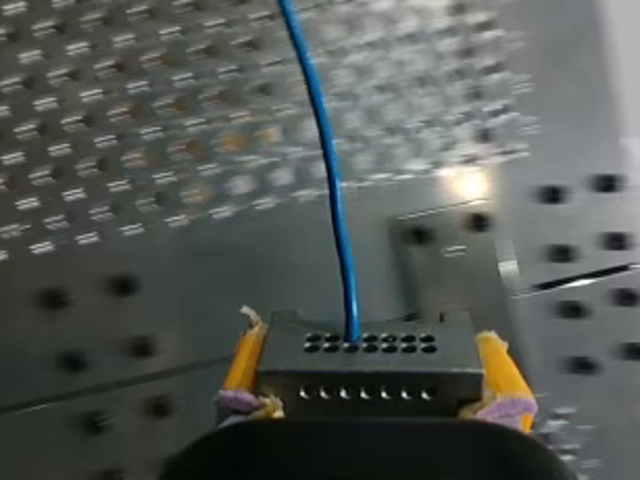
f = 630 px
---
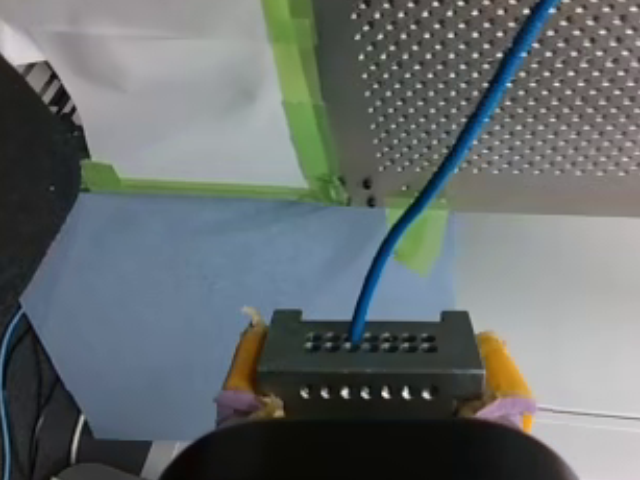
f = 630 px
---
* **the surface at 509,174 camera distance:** 63.6 cm
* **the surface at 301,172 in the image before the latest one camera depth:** 29.4 cm
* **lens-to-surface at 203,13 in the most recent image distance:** 57.3 cm
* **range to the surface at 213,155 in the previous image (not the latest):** 29.0 cm
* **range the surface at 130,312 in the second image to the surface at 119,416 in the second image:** 24.7 cm
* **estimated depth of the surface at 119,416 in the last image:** 109.7 cm
